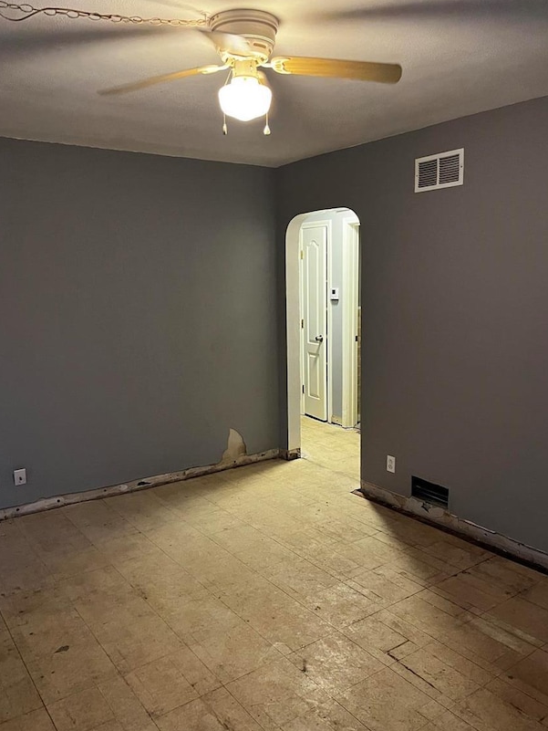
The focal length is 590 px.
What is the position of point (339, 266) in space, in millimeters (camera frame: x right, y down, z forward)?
(681, -1020, 6178)

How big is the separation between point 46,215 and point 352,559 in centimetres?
300

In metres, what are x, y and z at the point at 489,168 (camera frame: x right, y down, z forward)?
(1.23, -1.12, 3.40)

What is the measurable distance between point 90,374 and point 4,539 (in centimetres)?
124

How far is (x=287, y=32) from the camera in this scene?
225 centimetres

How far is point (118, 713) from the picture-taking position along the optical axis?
2.30 m

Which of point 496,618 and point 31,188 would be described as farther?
point 31,188

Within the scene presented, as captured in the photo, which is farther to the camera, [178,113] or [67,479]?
[67,479]

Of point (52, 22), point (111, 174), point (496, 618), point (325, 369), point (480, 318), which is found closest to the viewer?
point (52, 22)

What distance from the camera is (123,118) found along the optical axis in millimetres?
3419

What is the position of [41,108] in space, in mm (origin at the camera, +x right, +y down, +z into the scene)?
(-1251, -1383, 3211)

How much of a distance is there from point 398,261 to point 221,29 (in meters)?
2.23

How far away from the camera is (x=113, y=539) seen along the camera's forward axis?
3786 millimetres

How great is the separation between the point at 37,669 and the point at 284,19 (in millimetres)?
2793

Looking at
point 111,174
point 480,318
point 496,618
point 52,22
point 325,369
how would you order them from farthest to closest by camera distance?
1. point 325,369
2. point 111,174
3. point 480,318
4. point 496,618
5. point 52,22

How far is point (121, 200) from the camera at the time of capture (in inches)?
171

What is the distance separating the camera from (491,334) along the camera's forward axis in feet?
11.5

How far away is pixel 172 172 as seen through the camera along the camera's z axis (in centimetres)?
456

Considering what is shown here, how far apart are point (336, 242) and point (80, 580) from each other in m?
4.17

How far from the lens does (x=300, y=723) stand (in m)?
2.23

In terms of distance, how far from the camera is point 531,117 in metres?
3.17

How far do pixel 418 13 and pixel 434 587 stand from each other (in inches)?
105

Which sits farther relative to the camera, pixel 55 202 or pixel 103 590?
pixel 55 202
